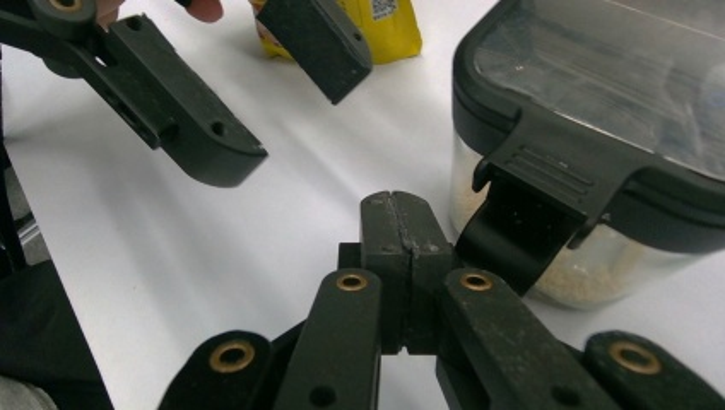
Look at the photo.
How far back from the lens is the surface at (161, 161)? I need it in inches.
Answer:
8.5
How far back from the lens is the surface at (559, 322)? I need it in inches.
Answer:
5.4
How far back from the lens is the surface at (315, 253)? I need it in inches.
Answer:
6.7
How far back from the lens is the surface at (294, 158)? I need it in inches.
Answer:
7.7
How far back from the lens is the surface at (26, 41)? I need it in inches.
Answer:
3.0
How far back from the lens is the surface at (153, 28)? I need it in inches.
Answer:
3.1
